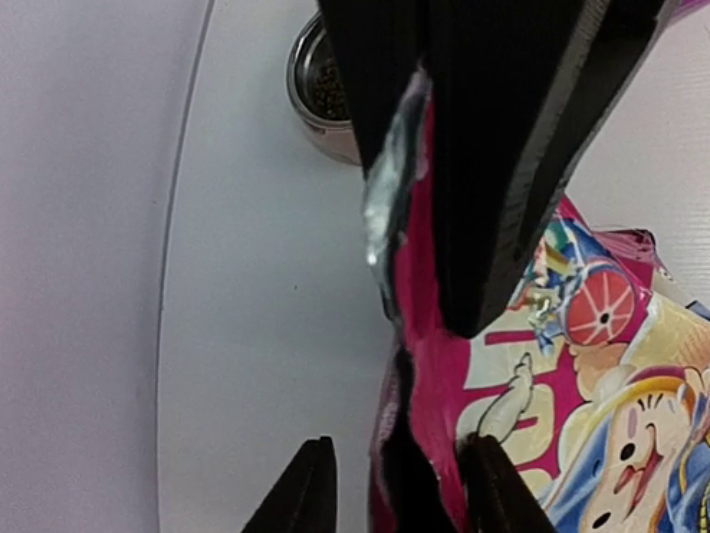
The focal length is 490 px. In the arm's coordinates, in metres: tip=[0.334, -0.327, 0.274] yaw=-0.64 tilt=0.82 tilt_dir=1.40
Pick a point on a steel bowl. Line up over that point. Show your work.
Steel bowl: at (331, 135)
Spot straight below the gripper: (562, 371)
Offset right in the image ≈ -0.166 m
Offset up in the image ≈ 0.189 m
Image right, in the arm's axes = (cos(yaw), sin(yaw)) = (cos(-0.64), sin(-0.64)) = (0.802, -0.597)
Image up, in the arm's axes = (-sin(yaw), cos(yaw)) = (0.597, 0.802)
Move = offset right × image right + offset up × image up = -0.166 × (0.802, -0.597) + 0.189 × (0.597, 0.802) = (-0.020, 0.251) m
Goal = tip + move = (0.334, -0.327) + (-0.020, 0.251) = (0.314, -0.076) m
Length of the move = √((-0.020)² + 0.251²) = 0.252 m
Lined up already (within 0.02 m)? 0.252 ≥ 0.02, so no
